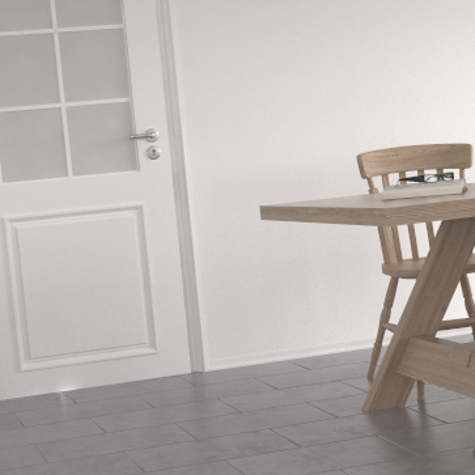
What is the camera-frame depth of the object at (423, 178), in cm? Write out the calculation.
Opposite edges: (398, 180), (455, 176)
True size parallel to the image plane ≈ 17.2 cm
Size in the image = √((455 − 398)² + (180 − 176)²) = 57 px
Focal length ≈ 1160 px
Depth = focal length × true size / size in the image = 1160 × 17.2 / 57 = 350.0 cm
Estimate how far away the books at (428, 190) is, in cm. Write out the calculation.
Opposite edges: (381, 191), (466, 185)
True size parallel to the image plane ≈ 26.0 cm
Size in the image = √((466 − 381)² + (191 − 185)²) = 85 px
Depth = focal length × true size / size in the image = 1160 × 26.0 / 85 = 354.8 cm
